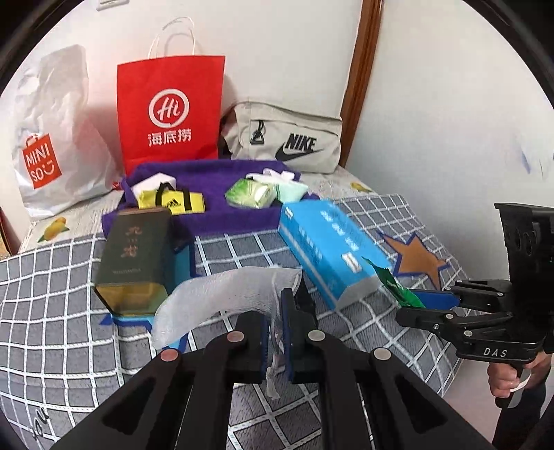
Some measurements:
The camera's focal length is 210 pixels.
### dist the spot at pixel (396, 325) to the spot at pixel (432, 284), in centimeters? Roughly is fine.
14

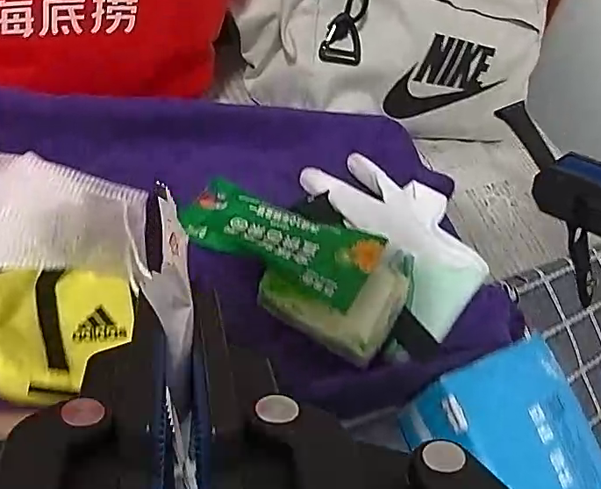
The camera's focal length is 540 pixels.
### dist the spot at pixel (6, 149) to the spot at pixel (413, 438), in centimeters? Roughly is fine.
30

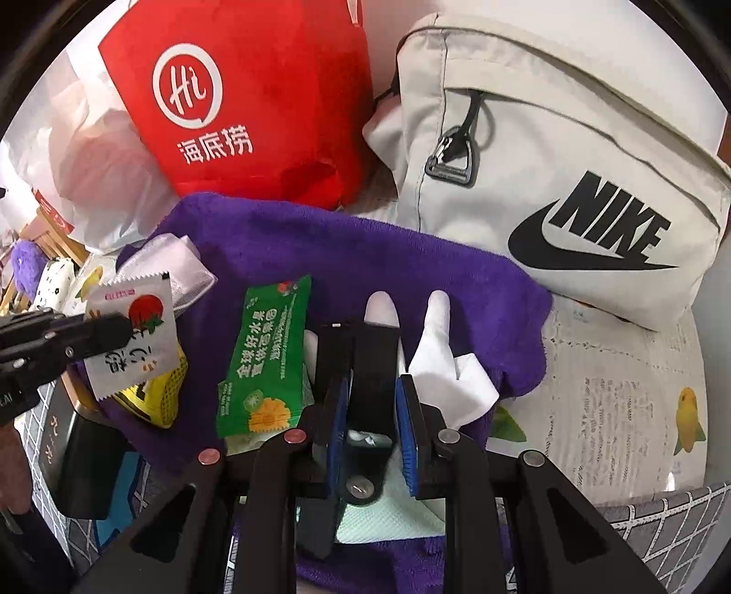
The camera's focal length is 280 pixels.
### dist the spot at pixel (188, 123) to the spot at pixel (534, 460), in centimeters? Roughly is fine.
31

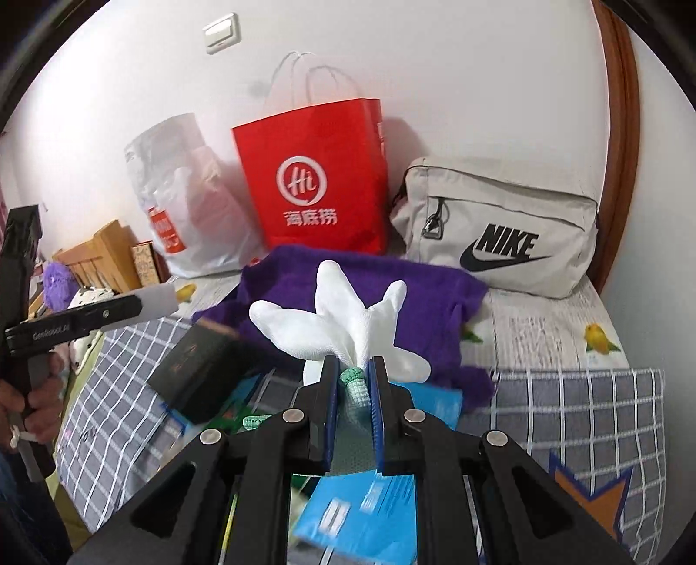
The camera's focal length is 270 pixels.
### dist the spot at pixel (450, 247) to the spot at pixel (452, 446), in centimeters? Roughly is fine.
34

